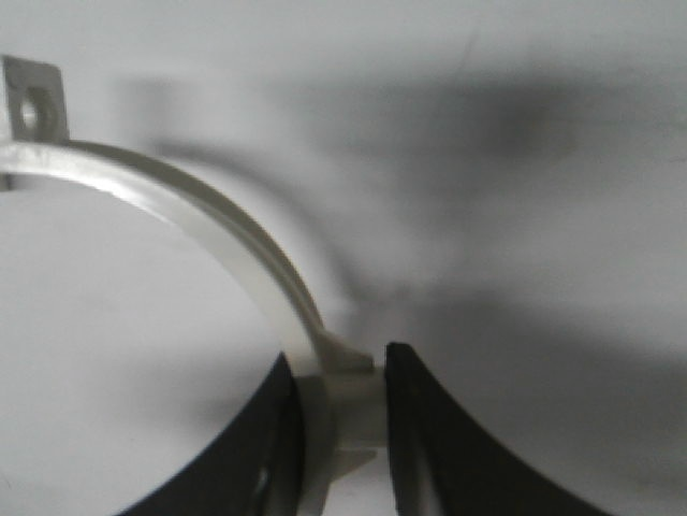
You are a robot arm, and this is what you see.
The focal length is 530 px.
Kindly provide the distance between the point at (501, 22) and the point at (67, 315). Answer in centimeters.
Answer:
approximately 14.1 centimeters
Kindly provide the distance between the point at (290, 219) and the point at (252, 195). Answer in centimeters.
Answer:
approximately 1.2 centimeters
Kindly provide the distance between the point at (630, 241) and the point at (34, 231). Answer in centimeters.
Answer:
approximately 16.1 centimeters
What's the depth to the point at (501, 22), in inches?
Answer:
approximately 5.2 inches
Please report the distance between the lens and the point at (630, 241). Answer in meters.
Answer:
approximately 0.141 meters
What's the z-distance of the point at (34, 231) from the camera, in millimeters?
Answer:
approximately 147 millimeters
